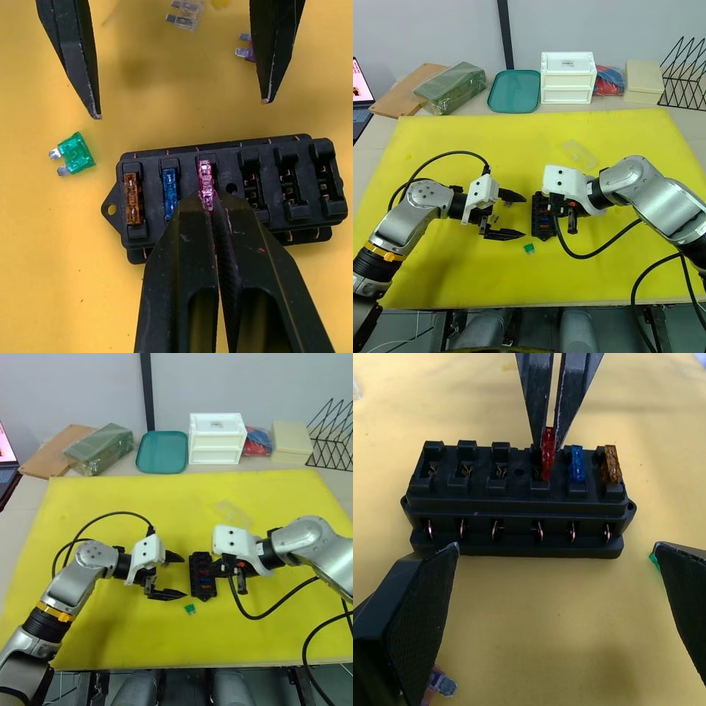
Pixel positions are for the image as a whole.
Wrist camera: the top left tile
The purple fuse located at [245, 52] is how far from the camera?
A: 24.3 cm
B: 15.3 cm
B

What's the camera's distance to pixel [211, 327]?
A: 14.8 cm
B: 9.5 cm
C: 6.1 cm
C

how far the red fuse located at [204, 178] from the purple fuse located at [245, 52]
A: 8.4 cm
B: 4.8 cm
A

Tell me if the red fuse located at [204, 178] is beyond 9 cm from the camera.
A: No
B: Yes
B

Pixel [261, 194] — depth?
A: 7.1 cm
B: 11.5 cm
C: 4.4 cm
B

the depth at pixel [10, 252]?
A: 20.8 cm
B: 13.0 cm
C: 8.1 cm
B

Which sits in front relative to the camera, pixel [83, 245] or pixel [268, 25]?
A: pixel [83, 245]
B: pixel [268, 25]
B

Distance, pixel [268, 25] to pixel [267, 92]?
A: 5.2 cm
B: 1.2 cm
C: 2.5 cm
C

